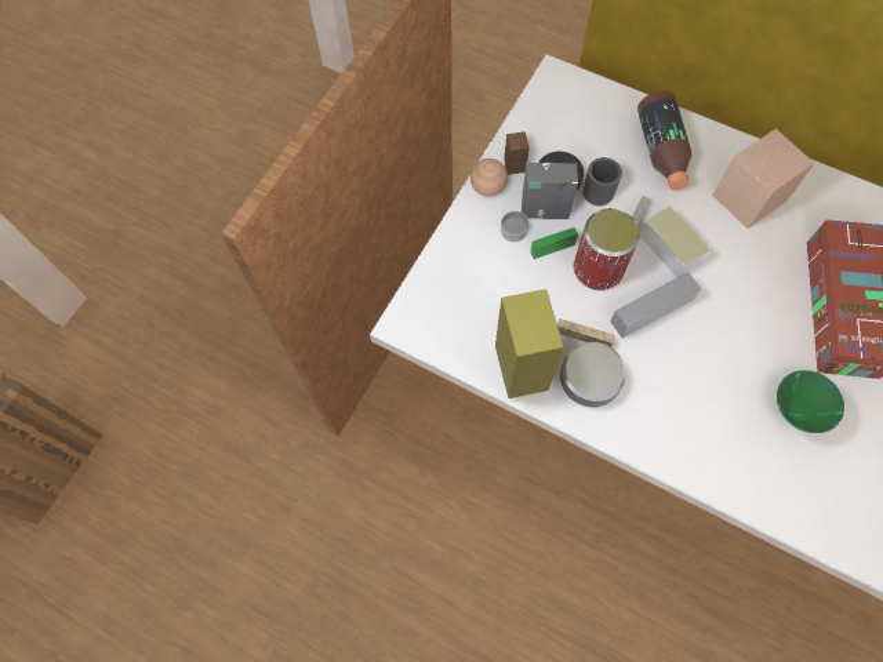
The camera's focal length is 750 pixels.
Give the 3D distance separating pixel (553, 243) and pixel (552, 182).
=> 9 cm.
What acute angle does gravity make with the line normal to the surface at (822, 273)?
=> 90°.
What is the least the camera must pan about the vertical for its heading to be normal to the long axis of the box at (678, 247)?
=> 56°.
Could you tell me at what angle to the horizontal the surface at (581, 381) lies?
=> 0°.
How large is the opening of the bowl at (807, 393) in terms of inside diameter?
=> 8 cm.
